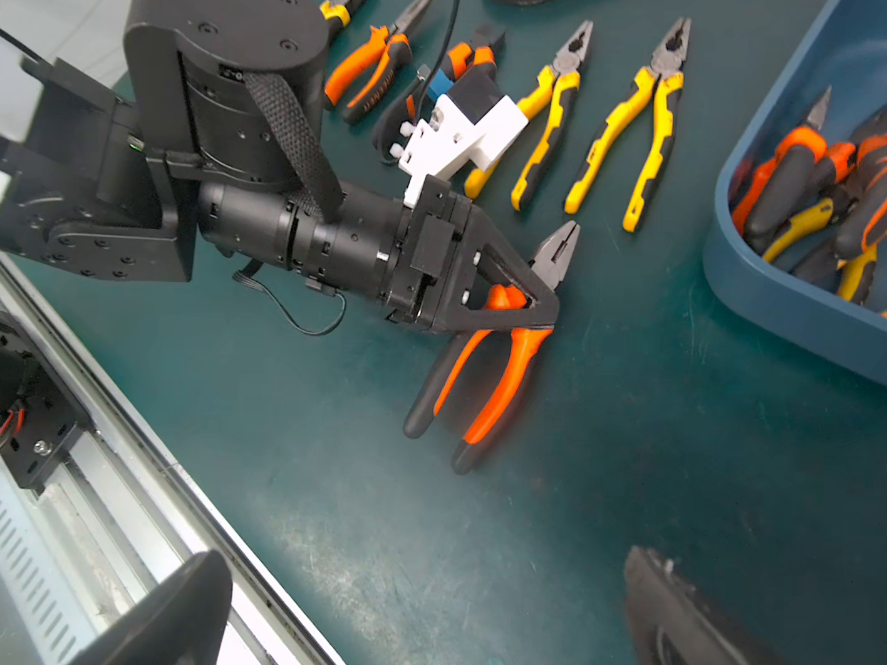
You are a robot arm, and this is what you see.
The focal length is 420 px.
From the tips of the fingers, how far forward along the approach axis is the held pliers at pixel (519, 374)?
Answer: Around 16.5 cm.
From the tips of the fingers, how far forward along the approach axis is the storage box at pixel (817, 326)?
Answer: Around 12.8 cm.
hmm, the held pliers at pixel (519, 374)... left of my hand or right?
Answer: Right.
What translation, sideways and vertical only, points the jaws at the storage box at pixel (817, 326)?
Answer: 19.7 cm right, 0.2 cm up.
